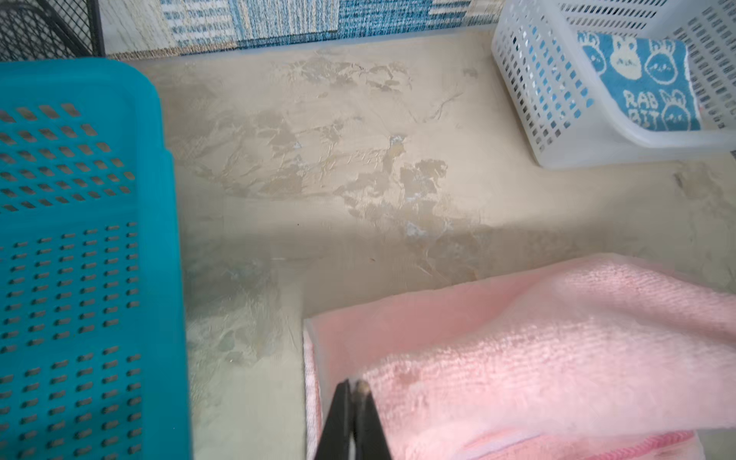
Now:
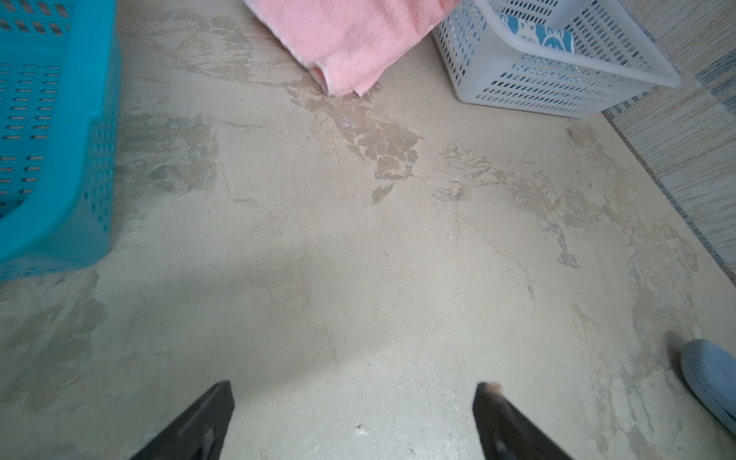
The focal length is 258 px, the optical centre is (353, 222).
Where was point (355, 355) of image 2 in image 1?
out of view
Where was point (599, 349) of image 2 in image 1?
out of view
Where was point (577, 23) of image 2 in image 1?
[696, 25]
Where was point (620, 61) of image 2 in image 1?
out of view
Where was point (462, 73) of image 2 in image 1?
[548, 141]
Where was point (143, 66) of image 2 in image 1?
[195, 202]
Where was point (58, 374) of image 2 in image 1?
out of view
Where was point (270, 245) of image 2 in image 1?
hidden
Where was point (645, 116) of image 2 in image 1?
out of view
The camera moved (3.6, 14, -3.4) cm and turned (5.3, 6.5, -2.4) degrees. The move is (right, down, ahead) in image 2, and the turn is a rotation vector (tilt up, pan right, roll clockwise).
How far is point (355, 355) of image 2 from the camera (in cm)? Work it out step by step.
Match in image 1: out of view, so can't triangulate
Depth by eye ≈ 20.3 cm
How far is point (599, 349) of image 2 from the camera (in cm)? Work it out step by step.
Match in image 1: out of view, so can't triangulate
Depth by eye ≈ 27.2 cm
